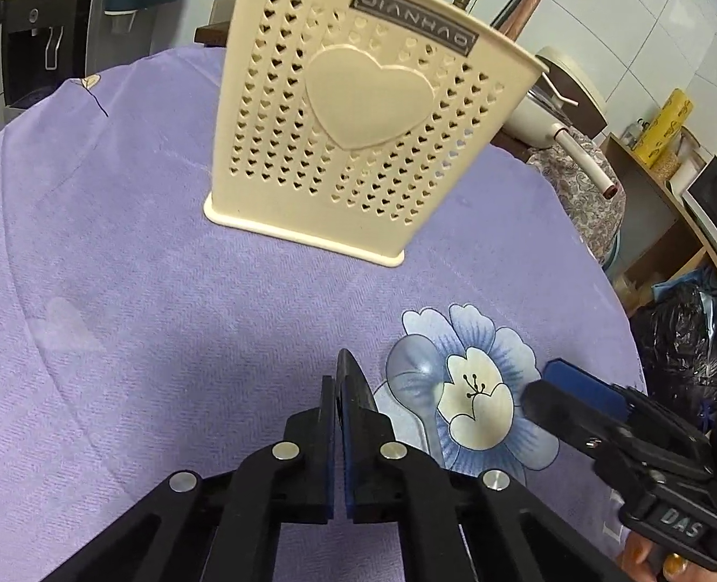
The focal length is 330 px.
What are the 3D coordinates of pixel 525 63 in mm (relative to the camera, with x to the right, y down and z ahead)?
(76, -100, 107)

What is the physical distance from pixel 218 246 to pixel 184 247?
0.020 metres

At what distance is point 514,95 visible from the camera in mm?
121

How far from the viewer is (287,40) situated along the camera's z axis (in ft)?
0.341

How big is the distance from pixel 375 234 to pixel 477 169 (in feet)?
0.866

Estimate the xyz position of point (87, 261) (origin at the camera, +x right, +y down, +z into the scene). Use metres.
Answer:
(-0.143, -0.017, 0.132)

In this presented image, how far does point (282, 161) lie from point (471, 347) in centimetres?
15.7

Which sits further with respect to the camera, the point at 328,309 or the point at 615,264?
the point at 615,264

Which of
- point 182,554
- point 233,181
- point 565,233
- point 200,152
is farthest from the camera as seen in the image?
point 565,233

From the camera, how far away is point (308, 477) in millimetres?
71

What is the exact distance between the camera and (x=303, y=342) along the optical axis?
0.160 metres

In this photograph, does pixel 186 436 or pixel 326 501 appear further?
pixel 186 436

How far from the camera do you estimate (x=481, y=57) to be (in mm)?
108

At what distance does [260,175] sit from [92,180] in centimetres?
12.6

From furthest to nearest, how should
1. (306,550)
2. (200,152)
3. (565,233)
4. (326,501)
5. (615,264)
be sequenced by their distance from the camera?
(615,264)
(565,233)
(200,152)
(306,550)
(326,501)

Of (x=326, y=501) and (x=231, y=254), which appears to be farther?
(x=231, y=254)

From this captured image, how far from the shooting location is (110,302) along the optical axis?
12.7cm

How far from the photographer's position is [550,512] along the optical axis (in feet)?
0.171

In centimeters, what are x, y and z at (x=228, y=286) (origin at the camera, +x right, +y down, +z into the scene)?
(-6.6, -0.2, 16.1)

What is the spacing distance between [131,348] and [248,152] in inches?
4.34

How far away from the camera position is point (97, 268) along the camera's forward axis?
133mm

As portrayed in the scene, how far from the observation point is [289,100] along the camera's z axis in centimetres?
12.7

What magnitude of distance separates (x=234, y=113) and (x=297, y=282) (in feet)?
0.313
